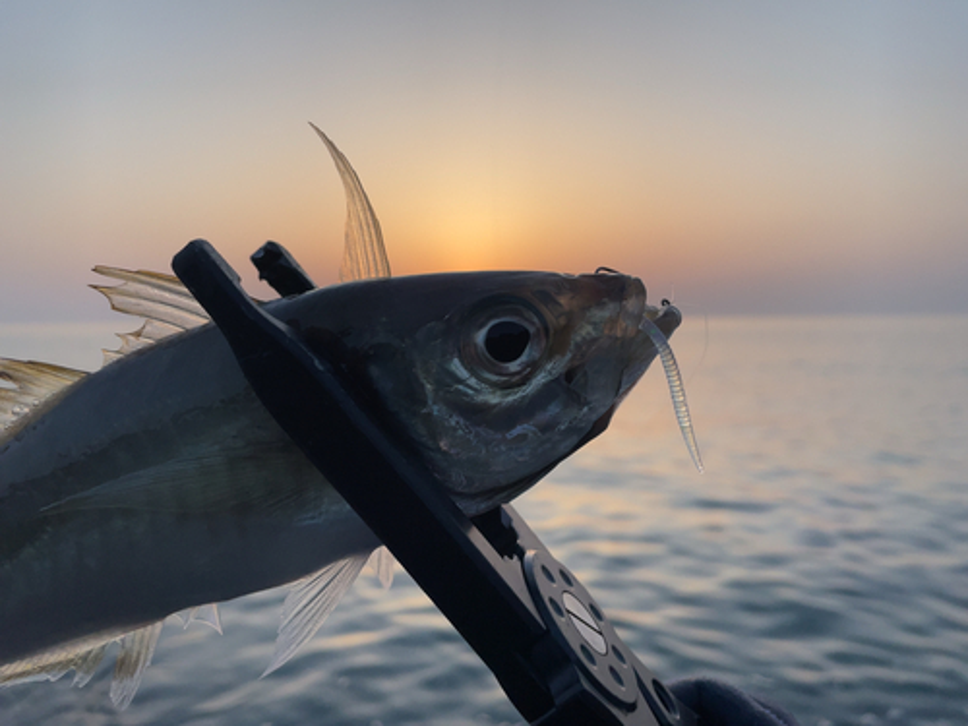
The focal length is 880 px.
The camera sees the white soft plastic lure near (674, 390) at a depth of 14.7 centimetres.
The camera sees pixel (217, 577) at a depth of 15.2 centimetres.
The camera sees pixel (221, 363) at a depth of 15.1 centimetres.
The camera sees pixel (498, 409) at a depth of 14.5 centimetres.
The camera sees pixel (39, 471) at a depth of 15.9 centimetres.
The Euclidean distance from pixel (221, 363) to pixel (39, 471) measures 4.1 centimetres.
